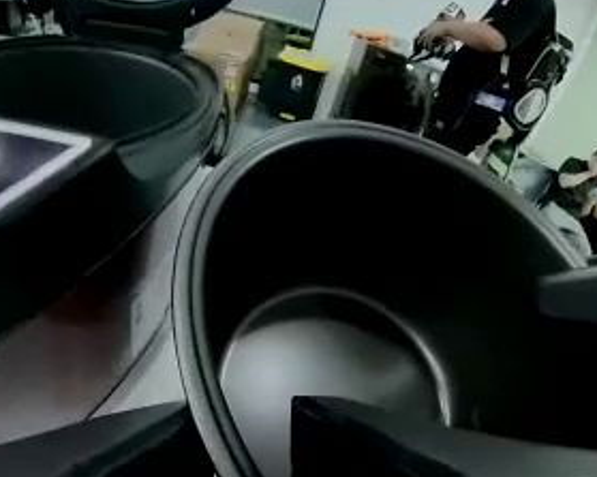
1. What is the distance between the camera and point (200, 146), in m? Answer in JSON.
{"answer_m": 0.16}
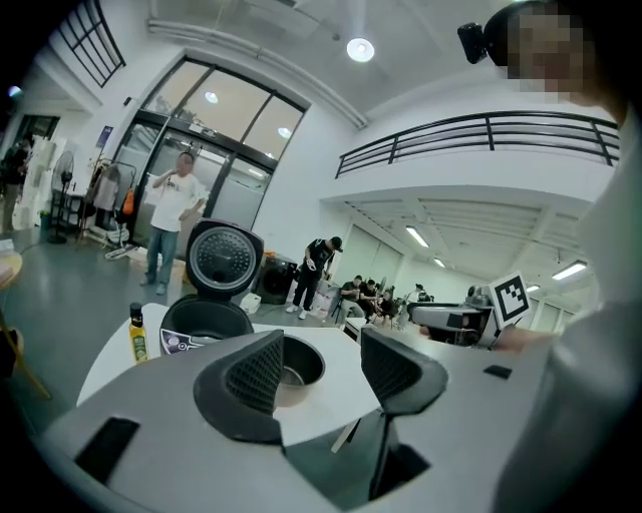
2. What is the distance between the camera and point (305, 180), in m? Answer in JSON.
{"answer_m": 3.21}
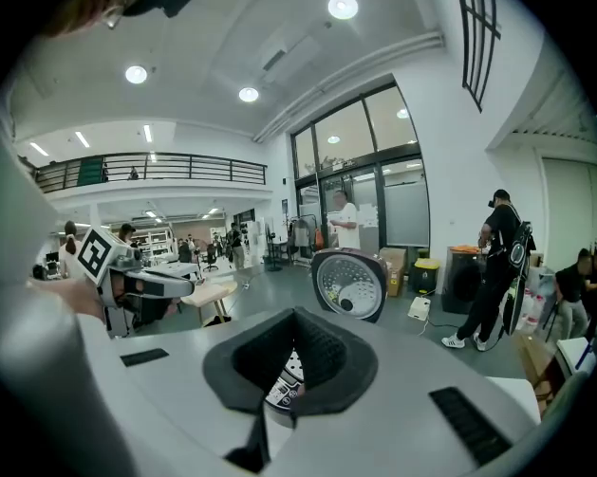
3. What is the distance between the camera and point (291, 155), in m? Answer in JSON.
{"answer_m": 4.31}
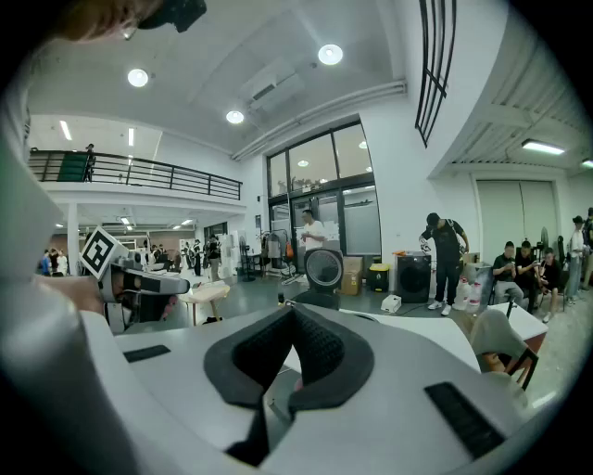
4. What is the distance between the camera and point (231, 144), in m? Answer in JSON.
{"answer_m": 4.62}
